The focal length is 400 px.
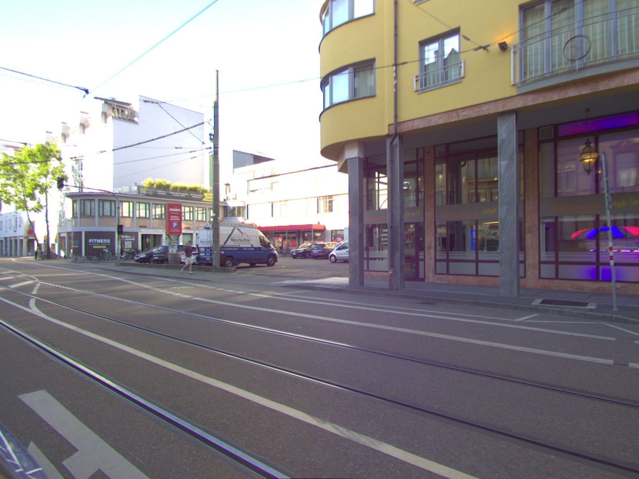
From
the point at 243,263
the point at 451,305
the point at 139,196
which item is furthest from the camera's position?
the point at 139,196

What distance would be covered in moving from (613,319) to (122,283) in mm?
22440

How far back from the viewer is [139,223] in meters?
41.9

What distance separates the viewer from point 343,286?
55.5 feet

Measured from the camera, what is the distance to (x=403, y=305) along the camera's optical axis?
12059 millimetres

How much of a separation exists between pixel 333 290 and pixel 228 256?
10.4 meters

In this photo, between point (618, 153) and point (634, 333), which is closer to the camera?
point (634, 333)

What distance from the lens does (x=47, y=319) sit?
936 cm

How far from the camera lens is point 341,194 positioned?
40452 mm

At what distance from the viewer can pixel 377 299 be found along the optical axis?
1301 centimetres

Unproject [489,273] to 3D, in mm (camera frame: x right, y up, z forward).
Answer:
(5855, -1120, 13727)

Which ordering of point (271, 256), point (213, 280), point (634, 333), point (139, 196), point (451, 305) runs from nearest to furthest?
point (634, 333) → point (451, 305) → point (213, 280) → point (271, 256) → point (139, 196)

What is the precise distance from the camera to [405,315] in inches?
404

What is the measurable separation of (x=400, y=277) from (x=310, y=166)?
31.5 meters

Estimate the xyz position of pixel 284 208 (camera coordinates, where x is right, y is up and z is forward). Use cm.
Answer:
(-412, 354, 4633)

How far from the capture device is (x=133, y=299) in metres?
13.8

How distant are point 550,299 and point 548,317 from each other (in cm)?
342

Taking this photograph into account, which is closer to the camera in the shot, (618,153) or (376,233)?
(618,153)

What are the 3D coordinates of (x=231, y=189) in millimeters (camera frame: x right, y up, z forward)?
(-11589, 6448, 52094)

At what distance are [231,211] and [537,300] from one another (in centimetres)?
4126

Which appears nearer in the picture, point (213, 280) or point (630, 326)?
point (630, 326)

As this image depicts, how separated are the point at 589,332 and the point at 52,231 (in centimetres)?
6681

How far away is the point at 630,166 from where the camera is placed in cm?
1139
